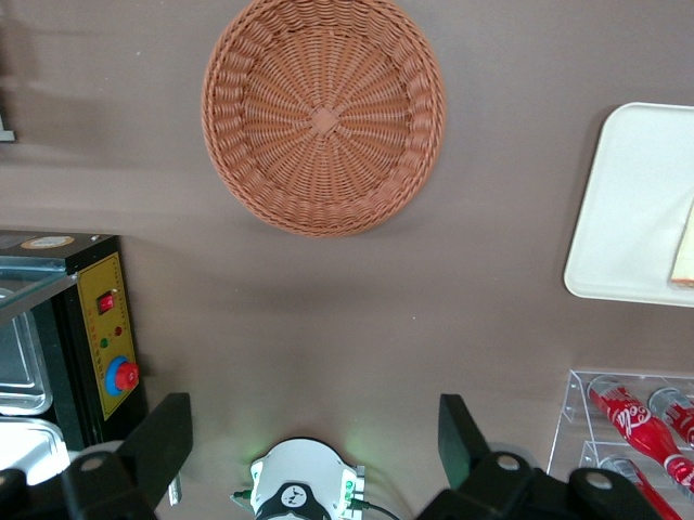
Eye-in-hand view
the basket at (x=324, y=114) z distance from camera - 53.9 cm
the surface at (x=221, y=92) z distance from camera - 51.0 cm
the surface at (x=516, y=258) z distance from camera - 60.3 cm
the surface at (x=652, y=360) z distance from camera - 64.4 cm
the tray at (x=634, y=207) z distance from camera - 56.8 cm
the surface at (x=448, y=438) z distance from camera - 13.3 cm
